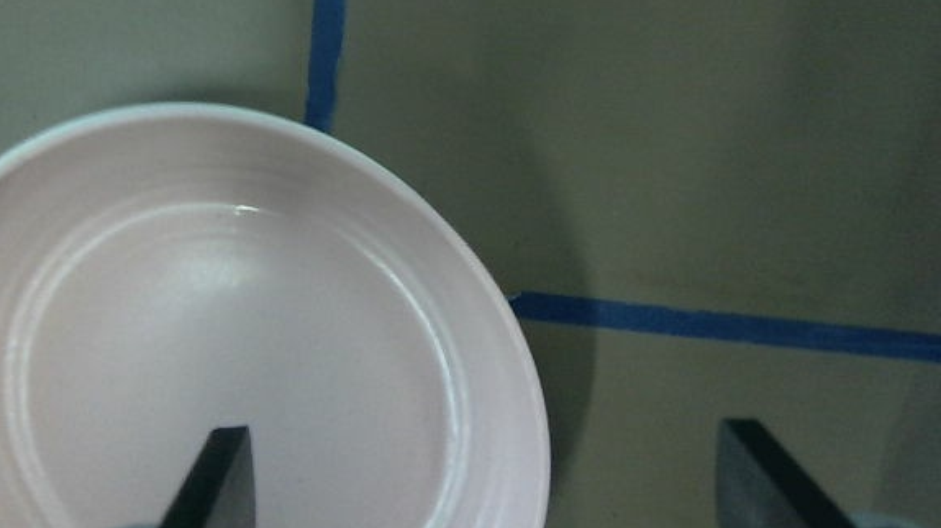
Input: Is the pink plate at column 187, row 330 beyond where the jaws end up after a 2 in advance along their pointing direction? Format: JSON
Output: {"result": true}
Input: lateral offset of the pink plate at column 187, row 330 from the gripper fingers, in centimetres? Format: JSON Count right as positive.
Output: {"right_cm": -8.9}
